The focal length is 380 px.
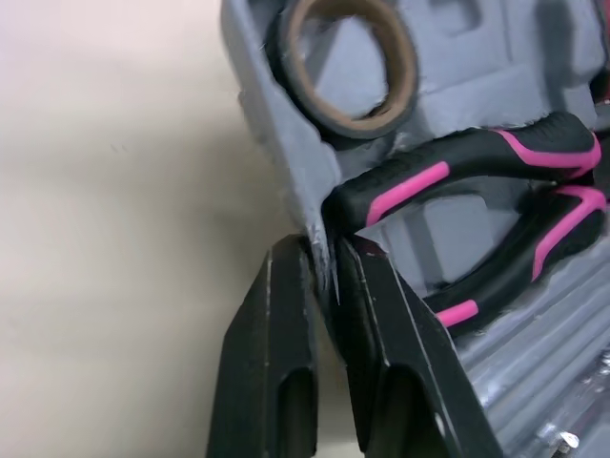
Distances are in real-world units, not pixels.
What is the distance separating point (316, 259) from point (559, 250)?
91 mm

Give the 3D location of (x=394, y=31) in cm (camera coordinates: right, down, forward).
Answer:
(2.3, -5.1, 9.5)

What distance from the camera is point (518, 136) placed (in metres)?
0.108

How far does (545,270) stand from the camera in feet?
0.399

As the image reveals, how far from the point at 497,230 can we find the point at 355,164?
2.30 inches

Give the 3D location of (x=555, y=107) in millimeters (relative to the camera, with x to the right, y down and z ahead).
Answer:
(91, -44, 132)

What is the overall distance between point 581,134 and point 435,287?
7.2 centimetres

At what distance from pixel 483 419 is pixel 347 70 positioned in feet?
0.263

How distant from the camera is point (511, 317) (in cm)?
11.4

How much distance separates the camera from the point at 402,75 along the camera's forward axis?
97 millimetres

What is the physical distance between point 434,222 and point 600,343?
78 mm

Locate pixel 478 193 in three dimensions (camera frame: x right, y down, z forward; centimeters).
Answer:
(5.6, -1.2, 11.8)

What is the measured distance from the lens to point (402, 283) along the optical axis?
7.1cm

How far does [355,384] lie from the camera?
6.9cm

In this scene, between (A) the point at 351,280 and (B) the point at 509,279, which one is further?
(B) the point at 509,279

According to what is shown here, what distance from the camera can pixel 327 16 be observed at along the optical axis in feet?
0.300

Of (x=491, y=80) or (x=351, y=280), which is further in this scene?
(x=491, y=80)

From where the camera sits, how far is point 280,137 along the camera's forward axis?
0.264 ft

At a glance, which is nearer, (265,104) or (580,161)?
(265,104)

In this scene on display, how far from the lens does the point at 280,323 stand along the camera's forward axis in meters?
0.062
